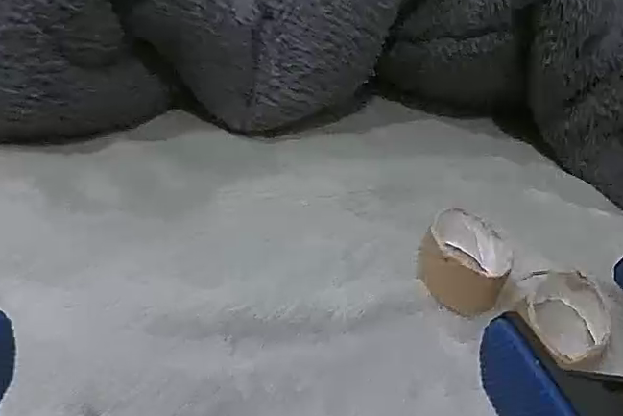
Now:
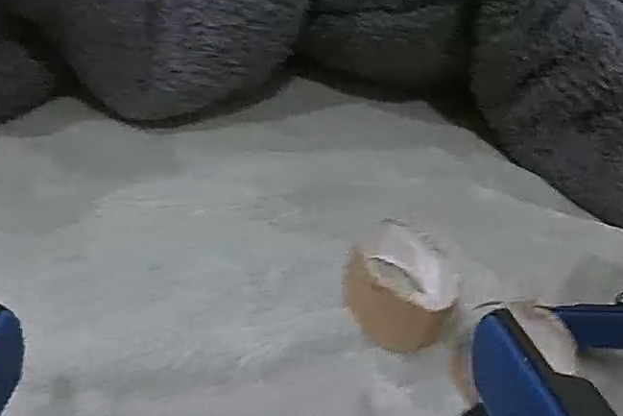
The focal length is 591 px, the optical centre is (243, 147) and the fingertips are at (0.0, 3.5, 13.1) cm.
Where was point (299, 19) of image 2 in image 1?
[380, 45]
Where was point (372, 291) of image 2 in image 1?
[442, 262]
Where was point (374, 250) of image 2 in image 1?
[442, 235]
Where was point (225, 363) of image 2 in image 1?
[320, 317]
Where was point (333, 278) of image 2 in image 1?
[408, 255]
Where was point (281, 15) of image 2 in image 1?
[365, 42]
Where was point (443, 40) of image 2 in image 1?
[503, 64]
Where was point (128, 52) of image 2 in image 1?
[236, 71]
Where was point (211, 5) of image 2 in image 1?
[306, 32]
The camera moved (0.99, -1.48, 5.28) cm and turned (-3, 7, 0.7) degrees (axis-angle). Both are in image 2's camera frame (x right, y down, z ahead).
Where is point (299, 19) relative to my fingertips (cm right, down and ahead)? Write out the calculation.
Match in image 1: (380, 45)
Lens distortion: small
Corrected for the turn = (380, 45) rotated by (3, -7, -0.7) degrees = (305, 14)
Shift in x = 305 - 299 = 6 px, too small to triangulate
Depth by eye: about 30.7 cm
Right of the camera: about 3.0 cm
Down from the camera: about -6.8 cm
Offset = (right, down, depth) - fingertips = (3.0, -6.8, 30.7) - (0.0, 3.5, 13.1) = (3.0, -10.3, 17.6) cm
Would closing now pinch that exact spot? no
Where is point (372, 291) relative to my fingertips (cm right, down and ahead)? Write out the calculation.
Match in image 1: (442, 262)
Lens distortion: small
Corrected for the turn = (442, 262) rotated by (3, -7, -0.7) degrees = (364, 225)
Shift in y = 225 - 291 = -66 px
Pixels from centre = 225 - 147 = 78 px
Depth = (focal length * move down - pixels from centre * move ahead) / shift = (591 * (-1.48) - 78 * 5.28) / (-66) = (-874.68 - 411.84) / (-66) = -1286.52 / (-66) = 19.5 cm
Right of the camera: about 4.4 cm
Down from the camera: about 4.9 cm
Offset = (right, down, depth) - fingertips = (4.4, 4.9, 19.5) - (0.0, 3.5, 13.1) = (4.4, 1.4, 6.4) cm
Would closing now pinch that exact spot? no
